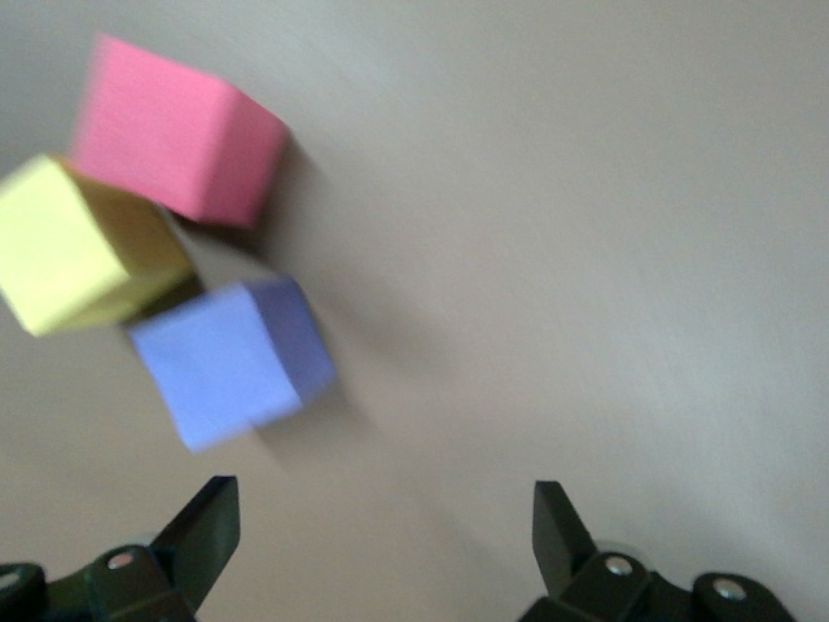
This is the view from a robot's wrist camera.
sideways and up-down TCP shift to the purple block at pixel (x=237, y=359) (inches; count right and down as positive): [-2.8, -1.5]
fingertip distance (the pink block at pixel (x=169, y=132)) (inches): 7.0
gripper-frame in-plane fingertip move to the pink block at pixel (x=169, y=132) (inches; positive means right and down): [-3.8, -5.4]
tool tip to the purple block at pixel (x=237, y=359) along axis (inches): 2.5
